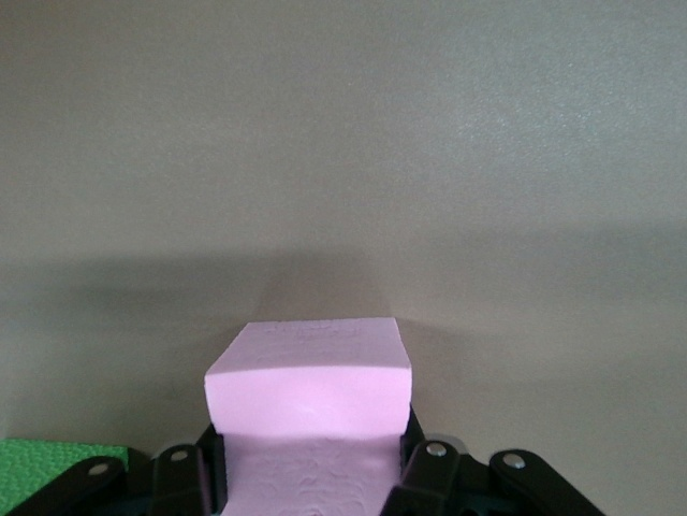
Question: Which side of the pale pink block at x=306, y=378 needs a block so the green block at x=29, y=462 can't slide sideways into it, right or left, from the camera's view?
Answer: left

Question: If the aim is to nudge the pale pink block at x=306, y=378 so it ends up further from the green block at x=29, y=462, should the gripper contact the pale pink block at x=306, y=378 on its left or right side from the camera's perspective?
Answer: left

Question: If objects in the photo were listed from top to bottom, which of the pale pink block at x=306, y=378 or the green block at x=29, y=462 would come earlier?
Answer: the pale pink block

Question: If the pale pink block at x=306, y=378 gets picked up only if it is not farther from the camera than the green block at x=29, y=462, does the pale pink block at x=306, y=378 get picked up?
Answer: yes

